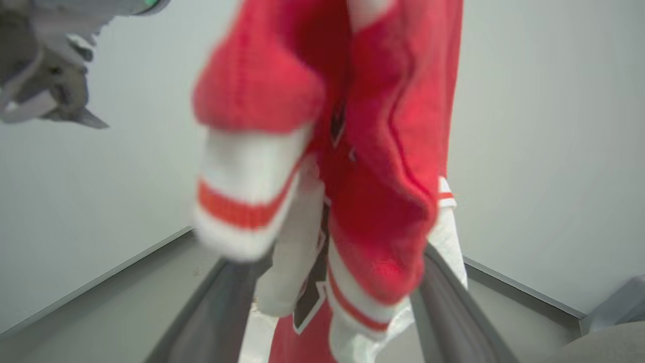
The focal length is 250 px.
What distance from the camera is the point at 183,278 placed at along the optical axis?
0.60 metres

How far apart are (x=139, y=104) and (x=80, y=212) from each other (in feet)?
0.74

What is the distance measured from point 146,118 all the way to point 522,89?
708 millimetres

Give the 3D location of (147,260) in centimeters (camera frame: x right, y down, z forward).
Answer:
(-45.1, 20.7, 62.9)

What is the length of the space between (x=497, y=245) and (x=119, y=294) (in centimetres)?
89.1

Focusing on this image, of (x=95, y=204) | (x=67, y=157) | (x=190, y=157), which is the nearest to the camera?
(x=67, y=157)

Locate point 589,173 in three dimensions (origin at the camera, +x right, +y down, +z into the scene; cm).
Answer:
(49.9, -1.4, 43.7)

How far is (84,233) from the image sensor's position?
0.46 metres

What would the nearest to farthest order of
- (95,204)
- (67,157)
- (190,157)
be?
(67,157), (95,204), (190,157)

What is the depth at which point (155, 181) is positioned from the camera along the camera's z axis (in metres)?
0.53

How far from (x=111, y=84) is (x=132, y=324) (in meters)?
0.47

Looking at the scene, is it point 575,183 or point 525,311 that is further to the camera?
point 525,311

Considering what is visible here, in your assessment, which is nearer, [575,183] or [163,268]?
[575,183]

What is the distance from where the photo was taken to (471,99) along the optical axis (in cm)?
49.8

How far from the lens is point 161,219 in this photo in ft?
1.88

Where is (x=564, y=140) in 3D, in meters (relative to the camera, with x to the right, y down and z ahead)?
(0.450, -0.075, 0.441)

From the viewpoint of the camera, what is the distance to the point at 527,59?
16.73 inches

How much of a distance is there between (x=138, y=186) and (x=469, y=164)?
71.1cm

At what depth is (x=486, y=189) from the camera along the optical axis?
55.1cm

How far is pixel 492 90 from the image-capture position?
47.3 centimetres

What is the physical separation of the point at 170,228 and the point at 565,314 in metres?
0.98

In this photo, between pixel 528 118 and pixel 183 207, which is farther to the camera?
pixel 183 207

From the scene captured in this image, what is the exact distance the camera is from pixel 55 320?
1.560 feet
